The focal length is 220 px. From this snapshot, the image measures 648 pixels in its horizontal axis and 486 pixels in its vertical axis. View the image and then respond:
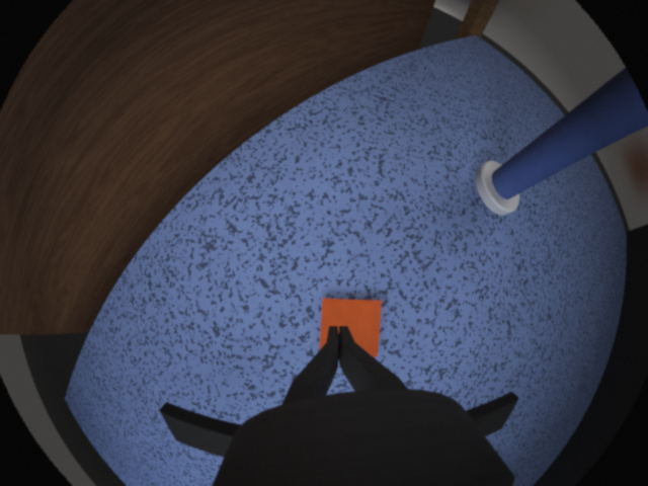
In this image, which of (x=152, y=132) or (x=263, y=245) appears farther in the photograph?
(x=152, y=132)

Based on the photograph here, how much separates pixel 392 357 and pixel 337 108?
359 mm

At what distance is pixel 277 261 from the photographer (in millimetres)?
247

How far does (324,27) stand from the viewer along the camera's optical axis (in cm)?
37.7

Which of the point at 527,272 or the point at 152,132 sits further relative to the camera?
the point at 152,132

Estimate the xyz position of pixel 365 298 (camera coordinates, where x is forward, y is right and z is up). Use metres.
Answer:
(0.238, 0.047, -0.063)

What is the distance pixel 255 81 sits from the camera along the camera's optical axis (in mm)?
413

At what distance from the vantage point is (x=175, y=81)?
0.266m

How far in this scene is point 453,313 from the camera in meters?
0.233

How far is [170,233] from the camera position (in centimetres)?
25.4

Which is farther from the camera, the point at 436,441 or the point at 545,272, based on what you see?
the point at 545,272

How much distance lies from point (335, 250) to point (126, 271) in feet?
1.080

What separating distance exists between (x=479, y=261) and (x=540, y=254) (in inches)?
6.60

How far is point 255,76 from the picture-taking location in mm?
400

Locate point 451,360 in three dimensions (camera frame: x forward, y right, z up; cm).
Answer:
(21.9, 16.5, -15.3)

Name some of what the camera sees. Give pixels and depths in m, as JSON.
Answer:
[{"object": "tile", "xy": [356, 319], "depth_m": 0.228}]

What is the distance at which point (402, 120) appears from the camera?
293 millimetres

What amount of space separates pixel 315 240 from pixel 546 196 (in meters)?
0.479
